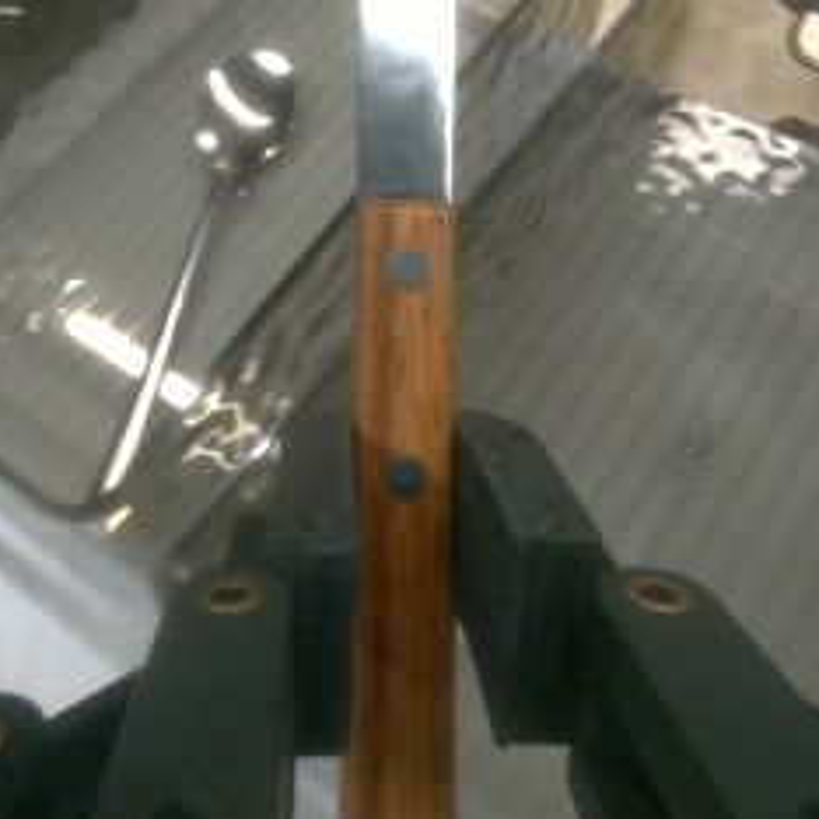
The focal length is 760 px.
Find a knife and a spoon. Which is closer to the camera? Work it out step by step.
Knife: pixel (400, 754), depth ≈ 8.6 cm
Spoon: pixel (250, 82), depth ≈ 27.0 cm
Depths: 8.6 < 27.0
Answer: knife
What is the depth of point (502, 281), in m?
0.24
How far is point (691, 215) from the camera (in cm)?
26.4
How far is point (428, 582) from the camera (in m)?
0.09
